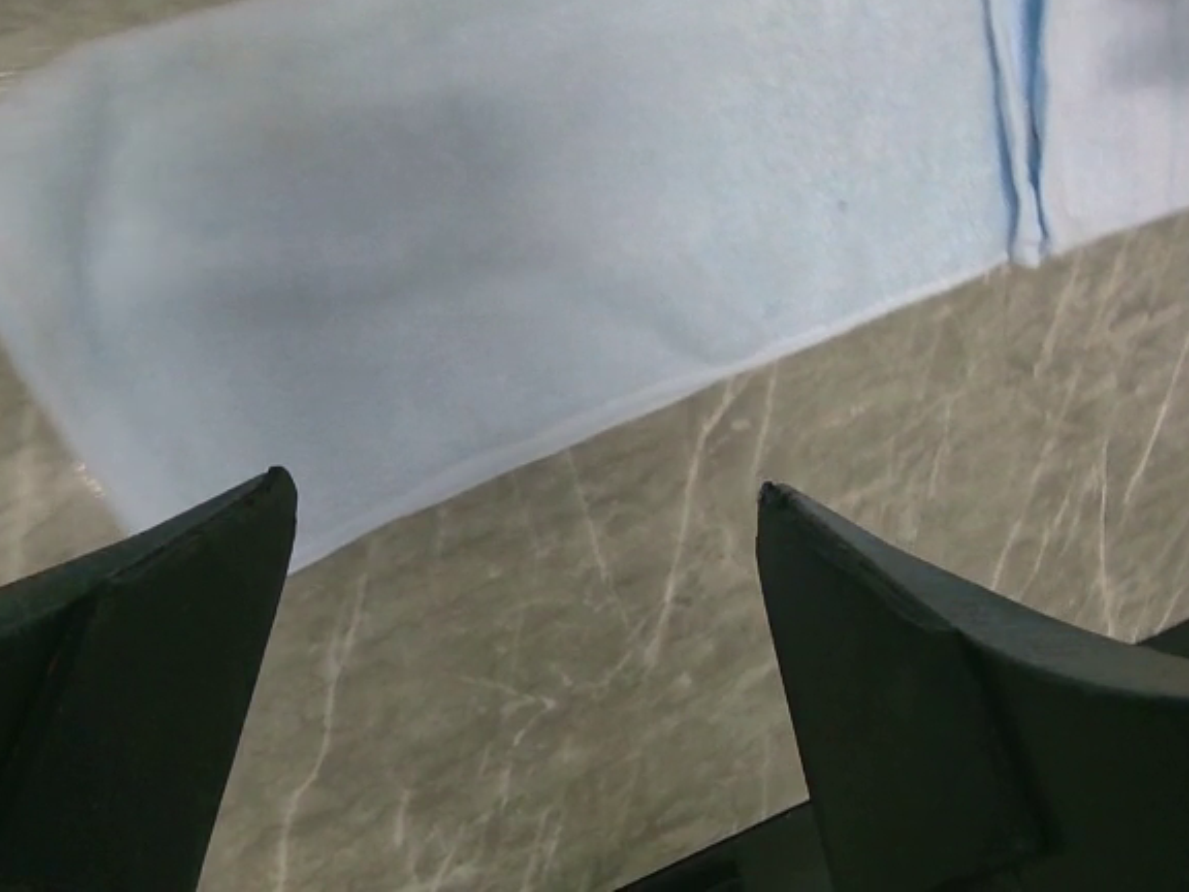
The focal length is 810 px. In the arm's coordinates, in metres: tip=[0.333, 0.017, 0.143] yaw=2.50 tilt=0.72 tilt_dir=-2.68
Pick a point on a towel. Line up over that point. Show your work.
Towel: at (389, 232)
Going straight down, the gripper lands at: (394, 362)
Error right in the picture ≈ 0.000 m
Error up in the picture ≈ 0.042 m
Picture right, in the arm's axes = (cos(yaw), sin(yaw)) = (cos(2.50), sin(2.50)) = (-0.801, 0.598)
Picture up, in the arm's axes = (-sin(yaw), cos(yaw)) = (-0.598, -0.801)
Move = error right × picture right + error up × picture up = 0.000 × (-0.801, 0.598) + 0.042 × (-0.598, -0.801) = (-0.025, -0.034) m
Goal = tip + move = (0.333, 0.017) + (-0.025, -0.034) = (0.308, -0.017) m
Length of the move = √((-0.025)² + (-0.034)²) = 0.042 m
Lined up already (within 0.02 m)? 0.042 ≥ 0.02, so no
